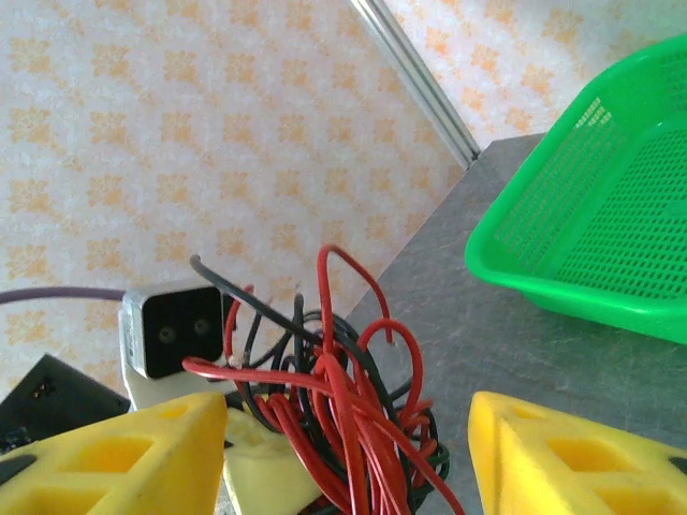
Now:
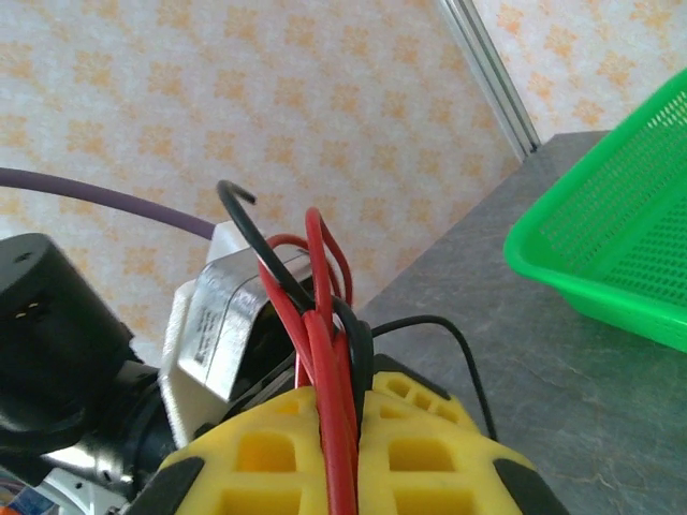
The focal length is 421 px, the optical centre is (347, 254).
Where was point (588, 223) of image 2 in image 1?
[536, 224]
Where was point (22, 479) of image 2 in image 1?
out of view
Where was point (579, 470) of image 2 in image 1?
hidden
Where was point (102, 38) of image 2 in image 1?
[37, 93]
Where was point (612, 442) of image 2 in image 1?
hidden
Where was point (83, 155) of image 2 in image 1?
[28, 214]
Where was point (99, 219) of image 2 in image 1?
[53, 278]
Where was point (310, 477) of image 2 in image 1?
on the gripper
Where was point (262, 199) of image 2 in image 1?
[222, 235]
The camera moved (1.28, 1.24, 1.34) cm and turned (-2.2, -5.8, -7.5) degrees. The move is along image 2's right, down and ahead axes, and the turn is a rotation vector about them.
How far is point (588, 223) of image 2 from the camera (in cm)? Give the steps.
In image 1: (536, 224)
Lens distortion: small
Without the rotation = (536, 224) rotated by (2.2, 5.8, 7.5) degrees = (594, 235)
Disparity in y = 235 - 223 = 12 px
Pixels from centre = 235 - 254 = -19 px
Depth = (focal length × move down - pixels from centre × move ahead) / disparity = (421 × 1.24 - (-19) × 1.34) / 12 = (522.04 - (-25.46)) / 12 = 547.5 / 12 = 45.6 cm
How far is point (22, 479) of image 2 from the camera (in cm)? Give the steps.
In image 1: out of view, so can't triangulate
Depth by eye ≈ 19.3 cm
